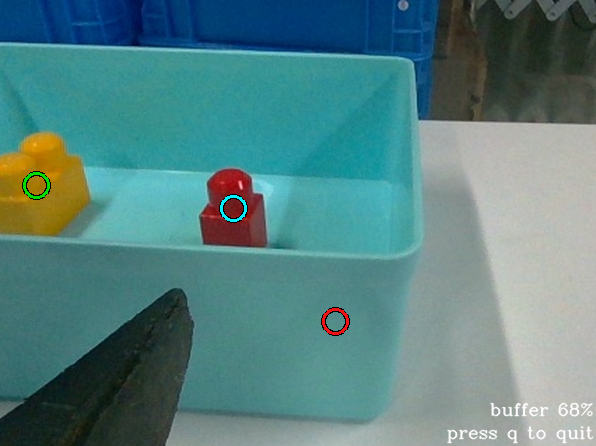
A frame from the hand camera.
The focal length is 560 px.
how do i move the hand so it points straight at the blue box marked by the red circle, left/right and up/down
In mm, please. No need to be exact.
The move is 24 mm to the left and 82 mm down.

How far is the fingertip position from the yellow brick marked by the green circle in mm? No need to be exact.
Estimated at 322 mm.

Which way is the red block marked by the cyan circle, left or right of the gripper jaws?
Left.

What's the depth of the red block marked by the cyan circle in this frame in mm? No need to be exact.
Roughly 322 mm.

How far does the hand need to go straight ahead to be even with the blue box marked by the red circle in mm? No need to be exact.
About 84 mm.

